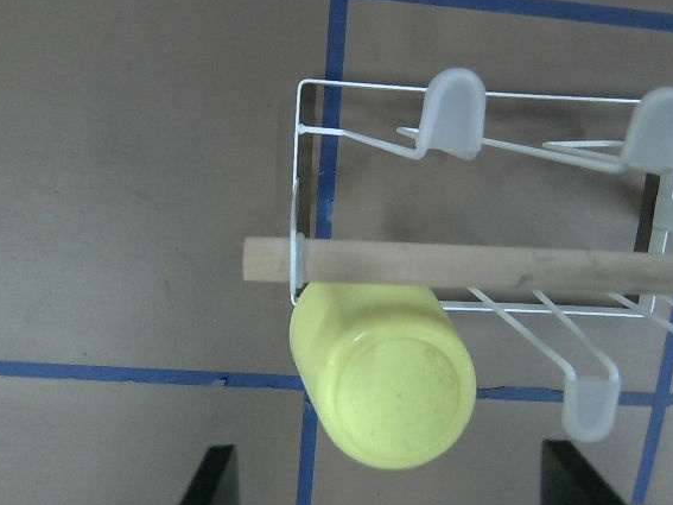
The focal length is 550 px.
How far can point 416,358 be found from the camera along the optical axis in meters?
0.19

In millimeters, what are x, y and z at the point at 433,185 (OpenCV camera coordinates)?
(59, -40, 333)

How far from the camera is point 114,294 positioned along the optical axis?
1.111ft

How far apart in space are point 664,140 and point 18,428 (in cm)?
38.6

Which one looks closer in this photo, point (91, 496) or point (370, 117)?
point (370, 117)

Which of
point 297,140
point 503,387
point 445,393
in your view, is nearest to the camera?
point 445,393

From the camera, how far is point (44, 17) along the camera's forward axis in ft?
1.00

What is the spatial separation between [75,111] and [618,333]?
1.188 ft

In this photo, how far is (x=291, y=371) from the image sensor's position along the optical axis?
0.35 meters

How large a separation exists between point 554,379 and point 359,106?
8.62 inches

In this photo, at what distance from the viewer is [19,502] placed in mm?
363

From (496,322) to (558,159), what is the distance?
108 millimetres

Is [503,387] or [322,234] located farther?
[503,387]

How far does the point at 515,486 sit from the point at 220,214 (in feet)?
0.89

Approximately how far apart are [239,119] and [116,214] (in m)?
0.09

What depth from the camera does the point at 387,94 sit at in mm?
320

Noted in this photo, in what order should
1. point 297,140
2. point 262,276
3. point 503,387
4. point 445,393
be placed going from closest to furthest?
point 262,276 < point 445,393 < point 297,140 < point 503,387

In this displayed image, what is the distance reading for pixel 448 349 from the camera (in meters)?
0.19

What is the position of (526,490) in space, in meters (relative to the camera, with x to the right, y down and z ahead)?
(0.132, 0.165, 0.380)

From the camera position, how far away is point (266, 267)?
0.16 meters

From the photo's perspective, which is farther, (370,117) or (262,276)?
(370,117)

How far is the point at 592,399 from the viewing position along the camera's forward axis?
0.20 metres

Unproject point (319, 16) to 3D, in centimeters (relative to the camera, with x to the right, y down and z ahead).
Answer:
(-0.9, -13.2, 31.2)
